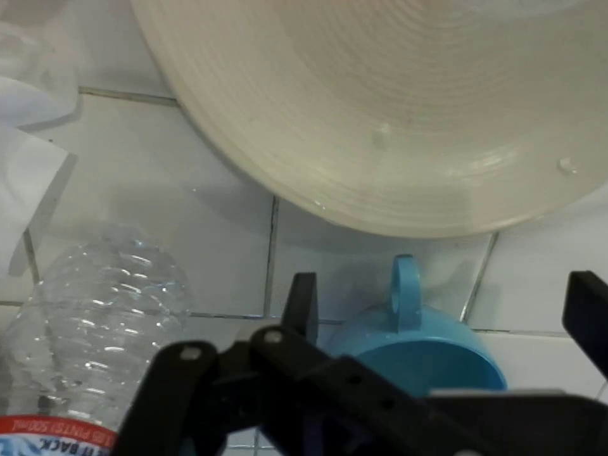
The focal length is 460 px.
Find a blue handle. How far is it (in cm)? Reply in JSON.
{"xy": [406, 287], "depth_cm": 19.6}
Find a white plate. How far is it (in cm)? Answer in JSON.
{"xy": [431, 118], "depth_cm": 19.4}
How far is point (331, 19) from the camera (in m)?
0.17
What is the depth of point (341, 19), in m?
0.17
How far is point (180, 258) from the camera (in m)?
0.23
